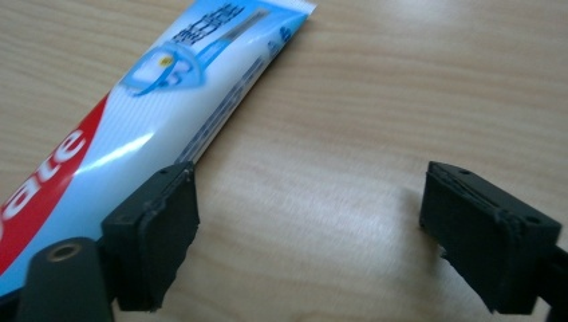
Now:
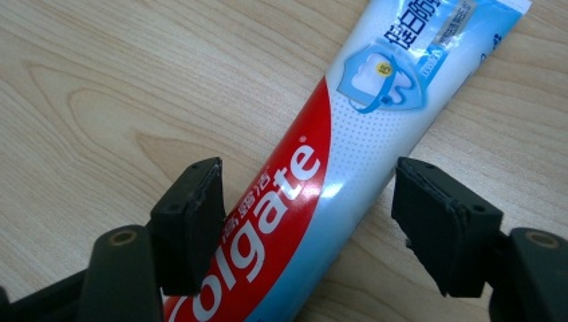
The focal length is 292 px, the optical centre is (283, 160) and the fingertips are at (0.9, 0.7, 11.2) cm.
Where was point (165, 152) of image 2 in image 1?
out of view
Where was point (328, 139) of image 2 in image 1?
[97, 122]
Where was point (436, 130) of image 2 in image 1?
[251, 117]
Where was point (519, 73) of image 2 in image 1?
[322, 59]
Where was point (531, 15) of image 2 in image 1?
[326, 18]
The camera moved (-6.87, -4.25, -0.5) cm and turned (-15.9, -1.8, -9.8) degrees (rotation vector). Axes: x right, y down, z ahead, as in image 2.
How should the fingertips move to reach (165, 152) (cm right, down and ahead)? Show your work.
Same point in image 1: out of view, so can't triangulate
Estimated depth: about 13.2 cm
Right of the camera = (x - centre x) * depth / focal length = (165 - 283) * 13.2 / 292 = -5.3 cm
Down from the camera = (y - centre y) * depth / focal length = (152 - 160) * 13.2 / 292 = -0.4 cm
Offset = (right, down, depth) - fingertips = (-5.3, -0.4, 13.2) - (0.9, 0.7, 11.2) = (-6.2, -1.1, 2.0) cm
Would the fingertips close on that exact spot? no
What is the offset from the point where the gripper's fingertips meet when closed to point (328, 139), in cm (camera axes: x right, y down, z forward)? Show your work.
Same point in image 1: (97, 122)
Lens distortion: small
With the camera's turn undone = (97, 122) rotated by (15.9, 1.8, 9.8) degrees = (110, 2)
Parallax in x = 110 - 328 = -218 px
Pixels from centre = 110 - 283 = -173 px
Depth = (focal length * move right - pixels from centre * move ahead) / parallax = (292 * (-6.87) - (-173) * (-0.5)) / (-218) = (-2006.04 - 86.5) / (-218) = -2092.54 / (-218) = 9.6 cm
Right of the camera = (x - centre x) * depth / focal length = (328 - 283) * 9.6 / 292 = 1.5 cm
Down from the camera = (y - centre y) * depth / focal length = (139 - 160) * 9.6 / 292 = -0.7 cm
Offset = (right, down, depth) - fingertips = (1.5, -0.7, 9.6) - (0.9, 0.7, 11.2) = (0.6, -1.4, -1.6) cm
Would the fingertips close on that exact spot? maybe
